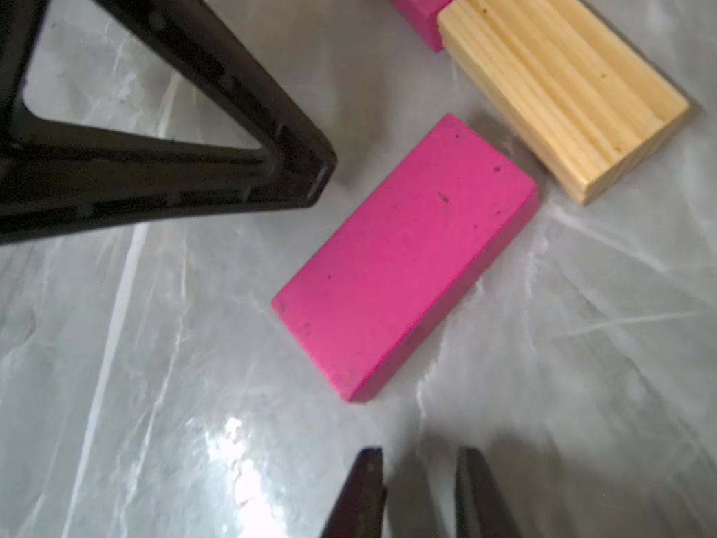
to point at the loose magenta block located at (405, 254) how must the gripper move in left right and up down
A. left by 0.4 cm, down by 3.4 cm B. left by 0.4 cm, up by 3.4 cm
Answer: B.
need to line the fingers up with the wood block located at (563, 78), which way, left or right?
A. left B. right
Answer: B.
how far do the fingers have to go forward to get to the loose magenta block located at (405, 254)
A. 15.2 cm B. 2.5 cm C. 8.3 cm D. 4.6 cm
Answer: B.
Distance from the jaw tips to the wood block located at (563, 78) along the approach axis?
A. 9.9 cm B. 4.8 cm C. 2.3 cm
Answer: B.
